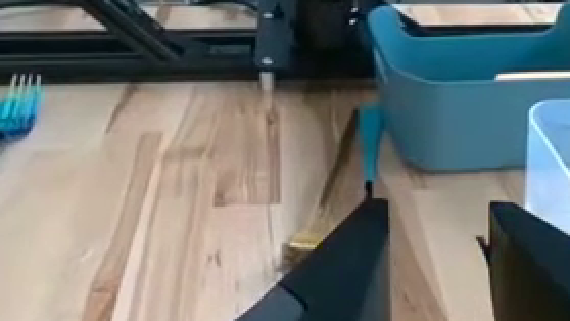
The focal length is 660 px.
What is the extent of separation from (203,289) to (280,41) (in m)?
0.28

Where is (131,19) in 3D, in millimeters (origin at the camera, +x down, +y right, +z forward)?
(-121, -128, 580)

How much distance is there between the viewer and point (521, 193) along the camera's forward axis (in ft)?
1.44

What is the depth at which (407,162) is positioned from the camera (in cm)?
47.7

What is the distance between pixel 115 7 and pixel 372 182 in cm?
27.5

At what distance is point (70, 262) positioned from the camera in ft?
1.32

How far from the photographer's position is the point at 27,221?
0.44m

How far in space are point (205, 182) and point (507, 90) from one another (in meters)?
0.21

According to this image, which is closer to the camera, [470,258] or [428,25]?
[470,258]

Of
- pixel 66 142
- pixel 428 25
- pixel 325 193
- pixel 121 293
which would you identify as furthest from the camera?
pixel 428 25

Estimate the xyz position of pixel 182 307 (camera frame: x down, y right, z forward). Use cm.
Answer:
(7.7, -5.2, 37.0)

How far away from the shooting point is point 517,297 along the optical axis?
0.09 metres

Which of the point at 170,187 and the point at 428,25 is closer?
the point at 170,187

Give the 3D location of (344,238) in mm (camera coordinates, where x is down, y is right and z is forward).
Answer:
(10, 8, 89)

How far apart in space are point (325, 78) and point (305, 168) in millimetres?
139

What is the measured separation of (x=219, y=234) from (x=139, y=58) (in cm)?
23.5

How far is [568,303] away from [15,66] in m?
0.59

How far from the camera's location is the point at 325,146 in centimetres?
49.9

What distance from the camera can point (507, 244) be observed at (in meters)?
0.09

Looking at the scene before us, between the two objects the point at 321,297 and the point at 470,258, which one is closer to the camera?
the point at 321,297

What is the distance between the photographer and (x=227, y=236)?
0.42m

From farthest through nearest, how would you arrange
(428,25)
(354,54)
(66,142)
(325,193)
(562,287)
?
(428,25)
(354,54)
(66,142)
(325,193)
(562,287)

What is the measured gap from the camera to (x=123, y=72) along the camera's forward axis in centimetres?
58.9
